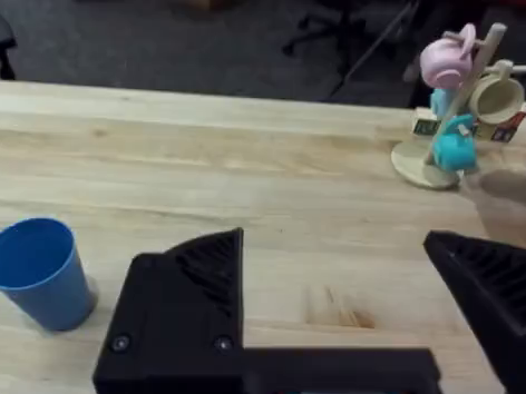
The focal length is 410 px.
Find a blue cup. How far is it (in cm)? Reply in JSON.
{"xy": [35, 273], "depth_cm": 40.8}
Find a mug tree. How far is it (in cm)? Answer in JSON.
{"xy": [456, 111], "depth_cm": 51.0}
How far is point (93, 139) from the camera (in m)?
0.592
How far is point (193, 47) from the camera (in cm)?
233.9
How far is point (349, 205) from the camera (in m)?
0.520
